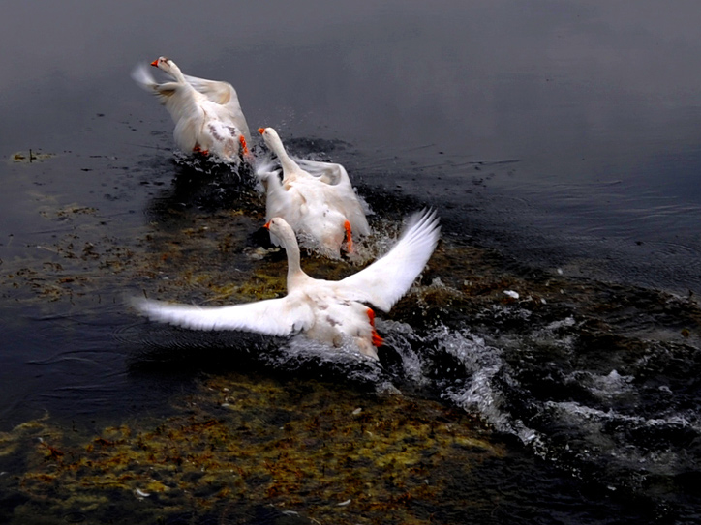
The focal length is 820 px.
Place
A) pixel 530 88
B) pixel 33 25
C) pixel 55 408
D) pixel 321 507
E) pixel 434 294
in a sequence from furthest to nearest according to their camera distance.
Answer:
1. pixel 33 25
2. pixel 530 88
3. pixel 434 294
4. pixel 55 408
5. pixel 321 507

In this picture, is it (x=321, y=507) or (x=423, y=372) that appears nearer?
(x=321, y=507)

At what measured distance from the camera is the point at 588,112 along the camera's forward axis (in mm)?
13164

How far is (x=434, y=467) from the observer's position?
18.9ft

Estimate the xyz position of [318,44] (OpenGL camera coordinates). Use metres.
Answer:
(-0.62, 4.15, -15.58)

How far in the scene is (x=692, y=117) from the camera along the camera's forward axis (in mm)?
12996

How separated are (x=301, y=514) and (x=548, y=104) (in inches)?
390

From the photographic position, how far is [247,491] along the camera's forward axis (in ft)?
17.8

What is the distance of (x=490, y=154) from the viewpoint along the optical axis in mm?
12022

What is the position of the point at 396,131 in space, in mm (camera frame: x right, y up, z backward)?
(717, 2051, -12709)

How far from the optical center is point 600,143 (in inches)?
485

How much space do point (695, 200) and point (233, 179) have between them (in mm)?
6249

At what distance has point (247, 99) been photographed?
45.4ft

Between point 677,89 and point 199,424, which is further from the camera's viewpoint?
point 677,89

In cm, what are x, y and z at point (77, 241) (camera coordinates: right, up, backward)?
(-312, 24, -941)

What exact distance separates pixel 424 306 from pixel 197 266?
2.61 m

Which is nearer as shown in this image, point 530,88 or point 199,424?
point 199,424

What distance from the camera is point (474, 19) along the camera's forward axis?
16.8 metres

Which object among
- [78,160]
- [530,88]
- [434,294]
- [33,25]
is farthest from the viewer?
[33,25]

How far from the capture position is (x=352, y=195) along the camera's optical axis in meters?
9.66

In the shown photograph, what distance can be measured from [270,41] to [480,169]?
245 inches

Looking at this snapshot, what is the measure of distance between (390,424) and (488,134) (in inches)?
290

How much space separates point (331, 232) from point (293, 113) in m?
4.63
